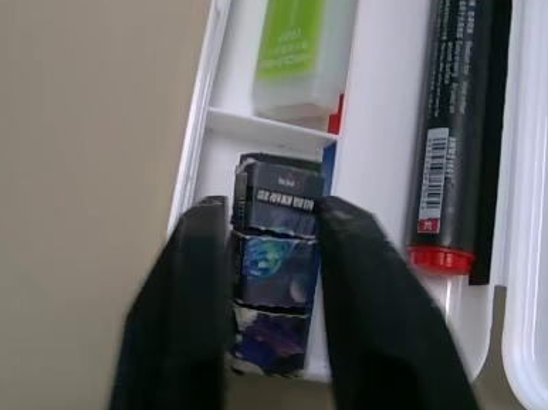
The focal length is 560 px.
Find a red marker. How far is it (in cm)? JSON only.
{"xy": [449, 173], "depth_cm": 15.3}
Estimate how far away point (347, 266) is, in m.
0.096
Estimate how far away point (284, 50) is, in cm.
15.2
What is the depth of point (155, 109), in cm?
15.6
